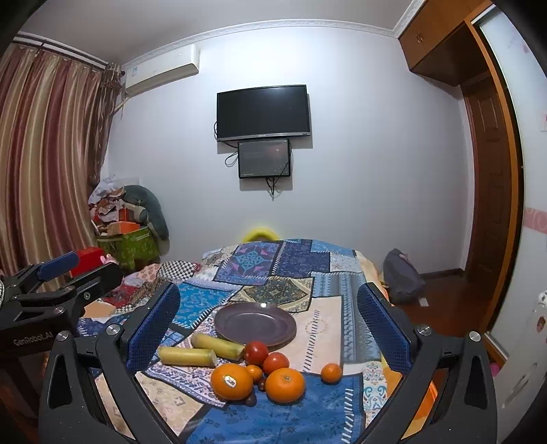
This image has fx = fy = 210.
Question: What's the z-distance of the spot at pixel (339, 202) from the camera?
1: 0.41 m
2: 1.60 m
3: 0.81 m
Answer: 2

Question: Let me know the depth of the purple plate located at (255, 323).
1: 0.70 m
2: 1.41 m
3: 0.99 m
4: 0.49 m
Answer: 4

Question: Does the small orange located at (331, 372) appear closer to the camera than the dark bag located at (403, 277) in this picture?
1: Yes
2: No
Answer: 1

